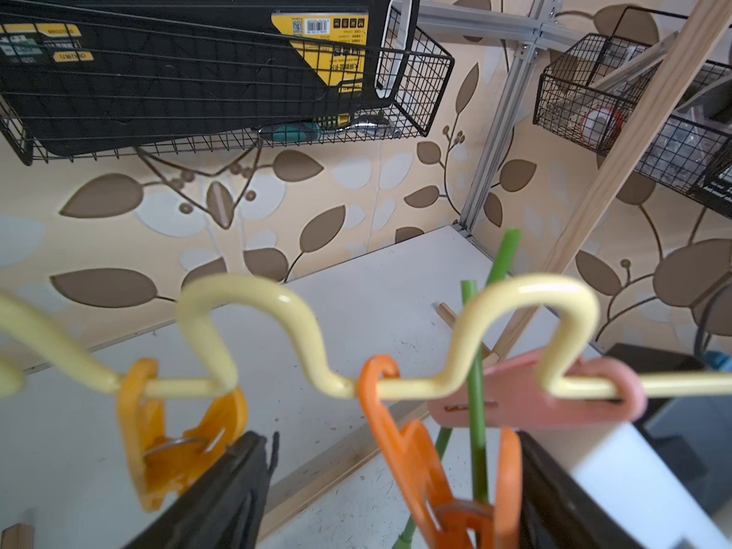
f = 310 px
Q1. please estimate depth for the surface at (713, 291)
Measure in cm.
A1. 46.1 cm.

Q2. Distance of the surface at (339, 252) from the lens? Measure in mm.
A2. 670 mm.

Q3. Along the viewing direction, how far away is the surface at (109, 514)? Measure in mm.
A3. 358 mm.

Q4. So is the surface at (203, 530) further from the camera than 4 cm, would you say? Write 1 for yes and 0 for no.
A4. 1

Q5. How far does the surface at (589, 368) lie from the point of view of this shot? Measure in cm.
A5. 8.6 cm.

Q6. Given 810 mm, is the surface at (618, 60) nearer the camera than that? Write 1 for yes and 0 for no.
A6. 1

